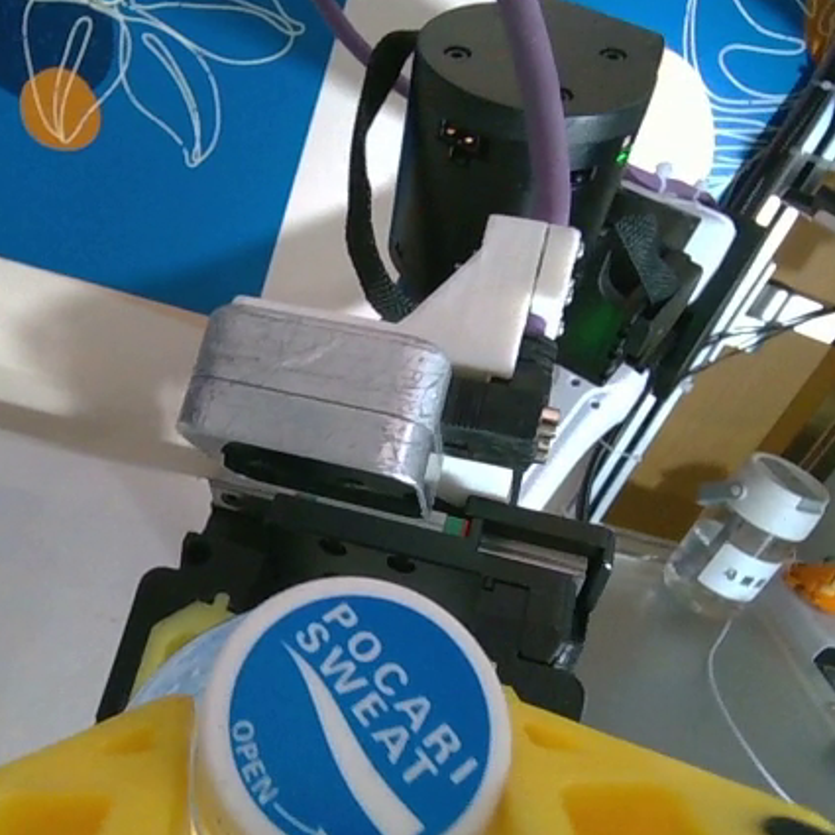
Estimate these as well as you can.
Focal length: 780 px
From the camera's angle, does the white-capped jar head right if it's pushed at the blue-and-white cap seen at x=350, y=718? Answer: no
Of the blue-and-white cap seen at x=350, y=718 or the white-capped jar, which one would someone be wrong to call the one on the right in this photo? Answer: the blue-and-white cap
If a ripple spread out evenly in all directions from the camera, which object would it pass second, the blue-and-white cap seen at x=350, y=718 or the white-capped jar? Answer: the white-capped jar
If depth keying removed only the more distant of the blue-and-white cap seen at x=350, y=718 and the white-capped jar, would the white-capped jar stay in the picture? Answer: no
